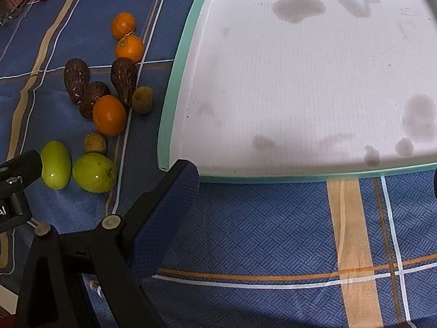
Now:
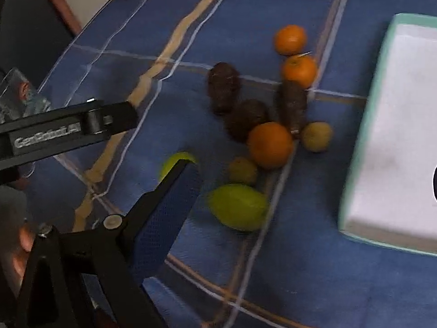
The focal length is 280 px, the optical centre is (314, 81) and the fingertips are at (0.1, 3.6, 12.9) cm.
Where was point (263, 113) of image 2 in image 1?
[103, 92]
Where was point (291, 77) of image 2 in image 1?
[121, 56]
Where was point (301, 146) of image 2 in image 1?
[134, 111]
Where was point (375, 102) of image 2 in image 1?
[182, 59]
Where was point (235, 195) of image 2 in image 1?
[87, 162]
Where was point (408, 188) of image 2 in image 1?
[222, 126]
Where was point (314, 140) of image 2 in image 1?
[140, 102]
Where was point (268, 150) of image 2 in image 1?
[106, 119]
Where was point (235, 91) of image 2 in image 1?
[85, 80]
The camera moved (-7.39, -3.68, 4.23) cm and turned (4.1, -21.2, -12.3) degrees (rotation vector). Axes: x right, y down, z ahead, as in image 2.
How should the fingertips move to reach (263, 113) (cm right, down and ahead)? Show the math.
Match in image 1: (103, 92)
Lens distortion: too large to triangulate
Depth ≈ 24.4 cm
Right of the camera = (x - centre x) · depth / focal length = (263 - 314) · 24.4 / 280 = -4.4 cm
Down from the camera = (y - centre y) · depth / focal length = (113 - 81) · 24.4 / 280 = 2.8 cm
Offset = (right, down, depth) - fingertips = (-4.4, 2.8, 24.4) - (0.1, 3.6, 12.9) = (-4.5, -0.8, 11.5) cm
Between the fingers? no
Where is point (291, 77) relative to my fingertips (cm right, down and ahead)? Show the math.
Match in image 1: (121, 56)
Lens distortion: too large to triangulate
Depth ≈ 26.8 cm
Right of the camera = (x - centre x) · depth / focal length = (291 - 314) · 26.8 / 280 = -2.2 cm
Down from the camera = (y - centre y) · depth / focal length = (77 - 81) · 26.8 / 280 = -0.4 cm
Offset = (right, down, depth) - fingertips = (-2.2, -0.4, 26.8) - (0.1, 3.6, 12.9) = (-2.3, -4.0, 13.9) cm
Between the fingers? no
